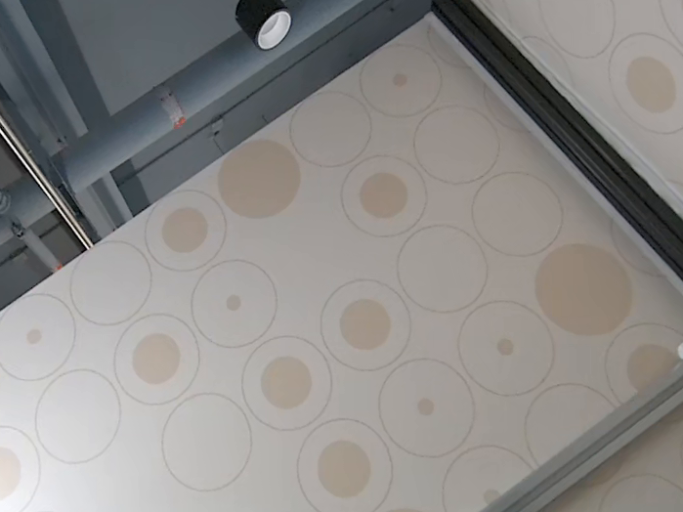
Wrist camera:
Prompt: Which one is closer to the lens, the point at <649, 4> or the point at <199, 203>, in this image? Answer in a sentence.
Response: The point at <649, 4> sits closer.

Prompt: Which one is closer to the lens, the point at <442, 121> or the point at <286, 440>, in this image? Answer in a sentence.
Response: The point at <286, 440> sits closer.

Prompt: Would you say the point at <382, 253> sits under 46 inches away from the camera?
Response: yes

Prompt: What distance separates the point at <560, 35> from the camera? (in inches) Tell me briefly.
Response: 33.0 inches, roughly.

